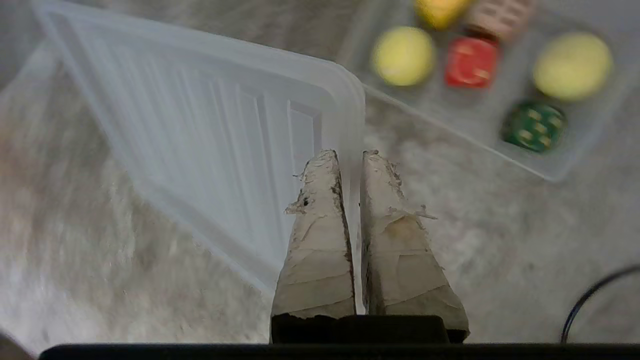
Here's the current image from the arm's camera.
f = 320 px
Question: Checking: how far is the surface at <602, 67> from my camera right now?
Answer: 34.2 centimetres

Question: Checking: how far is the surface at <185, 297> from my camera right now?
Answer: 58.4 centimetres

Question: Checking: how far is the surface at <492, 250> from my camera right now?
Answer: 44.5 centimetres

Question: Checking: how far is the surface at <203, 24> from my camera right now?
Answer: 49.2 centimetres

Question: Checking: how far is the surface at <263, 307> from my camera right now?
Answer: 54.7 centimetres

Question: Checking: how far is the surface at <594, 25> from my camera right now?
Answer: 37.4 centimetres

